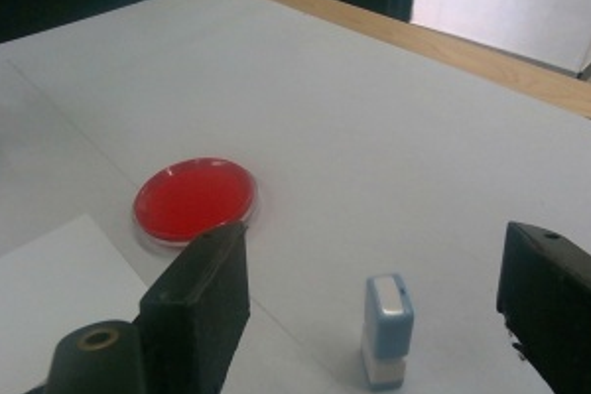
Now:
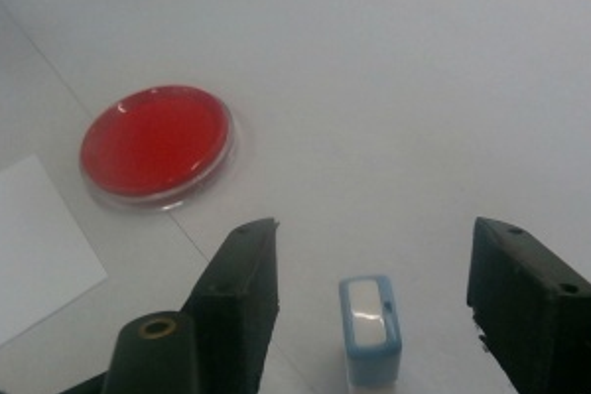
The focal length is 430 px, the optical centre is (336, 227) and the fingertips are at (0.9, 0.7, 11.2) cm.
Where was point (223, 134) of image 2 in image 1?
[250, 195]
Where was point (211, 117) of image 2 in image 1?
[241, 181]
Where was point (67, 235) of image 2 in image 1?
[122, 274]
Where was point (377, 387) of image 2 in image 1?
[393, 359]
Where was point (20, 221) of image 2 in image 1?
[79, 265]
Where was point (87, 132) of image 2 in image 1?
[139, 194]
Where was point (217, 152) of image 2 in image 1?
[248, 208]
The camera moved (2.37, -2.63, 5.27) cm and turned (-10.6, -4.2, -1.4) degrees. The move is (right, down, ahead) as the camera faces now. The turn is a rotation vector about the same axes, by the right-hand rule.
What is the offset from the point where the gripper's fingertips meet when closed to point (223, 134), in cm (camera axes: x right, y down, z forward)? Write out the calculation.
Same point in image 1: (250, 195)
Lens distortion: small
Corrected for the turn = (250, 195) rotated by (10.6, 4.2, 1.4) degrees = (282, 112)
Parallax in x = 282 − 223 = 59 px
Pixels from centre = 282 − 336 = -54 px
Depth = (focal length × move right − pixels from centre × move ahead) ÷ parallax = (430 × 2.37 − (-54) × 5.27) ÷ 59 = (1019.1 − (-284.58)) ÷ 59 = 1303.68 ÷ 59 = 22.1 cm
Right of the camera = (x − centre x) × depth ÷ focal length = (223 − 336) × 22.1 ÷ 430 = -5.8 cm
Down from the camera = (y − centre y) × depth ÷ focal length = (134 − 227) × 22.1 ÷ 430 = -4.8 cm
Offset = (right, down, depth) − fingertips = (-5.8, -4.8, 22.1) − (0.9, 0.7, 11.2) = (-6.7, -5.5, 10.9) cm
If I closed now, would that point be between the fingertips? no
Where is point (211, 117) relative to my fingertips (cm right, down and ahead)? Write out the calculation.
Same point in image 1: (241, 181)
Lens distortion: small
Corrected for the turn = (241, 181) rotated by (10.6, 4.2, 1.4) degrees = (273, 97)
Parallax in x = 273 − 211 = 62 px
Pixels from centre = 273 − 336 = -63 px
Depth = (focal length × move right − pixels from centre × move ahead) ÷ parallax = (430 × 2.37 − (-63) × 5.27) ÷ 62 = (1019.1 − (-332.01)) ÷ 62 = 1351.11 ÷ 62 = 21.8 cm
Right of the camera = (x − centre x) × depth ÷ focal length = (211 − 336) × 21.8 ÷ 430 = -6.3 cm
Down from the camera = (y − centre y) × depth ÷ focal length = (117 − 227) × 21.8 ÷ 430 = -5.6 cm
Offset = (right, down, depth) − fingertips = (-6.3, -5.6, 21.8) − (0.9, 0.7, 11.2) = (-7.2, -6.3, 10.6) cm
If I closed now, would that point be between the fingertips? no
